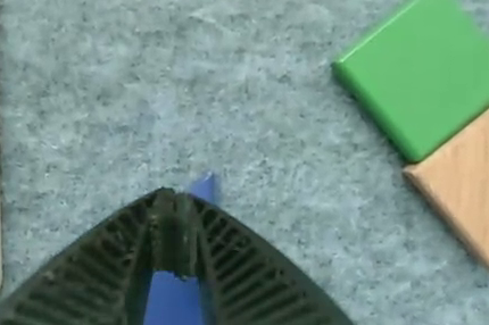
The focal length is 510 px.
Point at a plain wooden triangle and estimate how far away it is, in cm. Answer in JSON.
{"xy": [462, 177], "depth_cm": 13.4}
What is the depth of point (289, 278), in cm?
9.6
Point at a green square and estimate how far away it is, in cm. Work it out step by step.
Location: (427, 72)
Edges: (373, 117), (479, 27)
Apparent size = sqrt((479 - 373)^2 + (117 - 27)^2) = 139 px
Real size: about 3.6 cm
Distance = focal length * real size / apparent size = 510 * 3.6 / 139 = 13.2 cm
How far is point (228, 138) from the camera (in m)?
0.144
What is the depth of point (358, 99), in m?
0.138
